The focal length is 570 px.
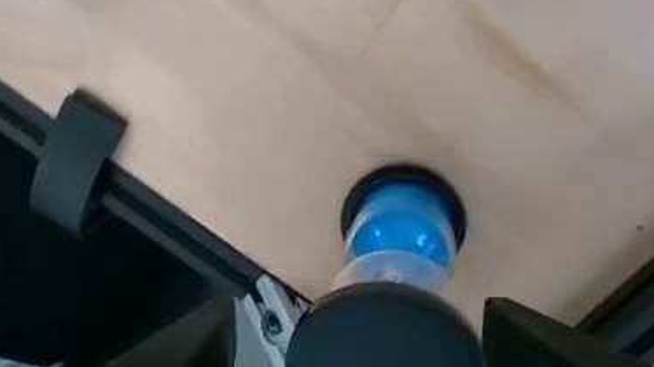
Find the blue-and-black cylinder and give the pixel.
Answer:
(394, 317)

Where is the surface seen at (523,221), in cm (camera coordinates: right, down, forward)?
(7.3, 1.4, 21.4)

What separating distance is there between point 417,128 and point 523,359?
0.424 ft

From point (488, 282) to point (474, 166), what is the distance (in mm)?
48

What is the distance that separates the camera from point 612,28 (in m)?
0.189

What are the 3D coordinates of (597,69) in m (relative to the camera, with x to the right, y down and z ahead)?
(0.089, -0.037, 0.193)

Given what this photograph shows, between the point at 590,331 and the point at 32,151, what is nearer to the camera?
the point at 590,331

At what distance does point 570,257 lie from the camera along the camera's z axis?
0.706ft

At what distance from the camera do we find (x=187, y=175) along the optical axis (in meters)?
0.230

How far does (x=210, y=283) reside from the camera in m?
0.250

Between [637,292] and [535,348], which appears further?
[637,292]

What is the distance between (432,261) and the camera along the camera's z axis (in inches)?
7.39

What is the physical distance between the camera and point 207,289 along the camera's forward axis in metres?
0.276

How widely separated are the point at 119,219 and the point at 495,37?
0.168m

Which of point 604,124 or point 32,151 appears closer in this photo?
point 604,124

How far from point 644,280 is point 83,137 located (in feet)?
0.722

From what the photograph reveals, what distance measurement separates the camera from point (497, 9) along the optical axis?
0.193 m

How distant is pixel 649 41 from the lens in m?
0.188
